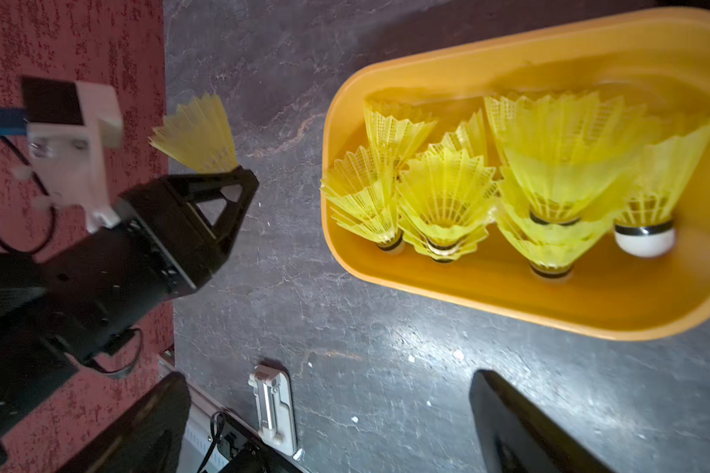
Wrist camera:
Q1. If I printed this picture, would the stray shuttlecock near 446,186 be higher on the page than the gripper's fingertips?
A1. yes

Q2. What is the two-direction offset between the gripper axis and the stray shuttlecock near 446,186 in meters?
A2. 0.087 m to the right, then 0.011 m up

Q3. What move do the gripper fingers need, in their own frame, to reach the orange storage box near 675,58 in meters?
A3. 0.182 m to the right, then 0.090 m up, then 0.115 m forward

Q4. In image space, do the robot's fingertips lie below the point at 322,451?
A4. no

